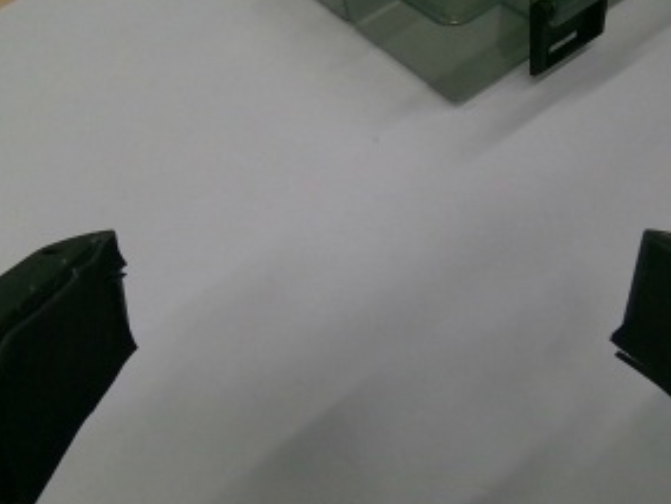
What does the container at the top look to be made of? It looks like clear, slightly tinted plastic.
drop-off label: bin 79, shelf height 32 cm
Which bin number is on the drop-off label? Bin 79
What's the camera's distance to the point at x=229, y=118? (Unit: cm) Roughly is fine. 19 cm
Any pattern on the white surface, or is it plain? It's plain, with just some soft shadows across it.
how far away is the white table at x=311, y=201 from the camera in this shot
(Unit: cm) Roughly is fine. 16 cm
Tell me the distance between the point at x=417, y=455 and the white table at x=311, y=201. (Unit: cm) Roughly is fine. 8 cm
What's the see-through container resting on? It's resting on a plain white surface.
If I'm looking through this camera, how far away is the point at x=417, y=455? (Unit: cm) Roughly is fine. 12 cm
